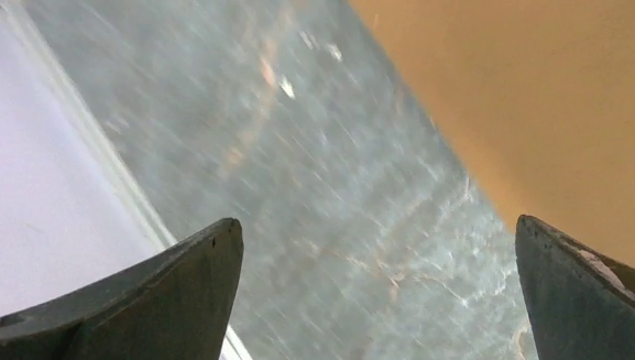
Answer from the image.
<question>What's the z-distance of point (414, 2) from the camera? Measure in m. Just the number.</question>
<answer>0.299</answer>
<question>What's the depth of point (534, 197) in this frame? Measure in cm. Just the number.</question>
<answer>28.6</answer>
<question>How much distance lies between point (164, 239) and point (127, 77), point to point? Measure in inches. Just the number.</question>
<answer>5.8</answer>
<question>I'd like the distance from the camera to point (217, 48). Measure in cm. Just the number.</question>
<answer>38.7</answer>
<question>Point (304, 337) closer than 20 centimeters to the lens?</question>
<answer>no</answer>
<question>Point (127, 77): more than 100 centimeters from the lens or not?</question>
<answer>no</answer>
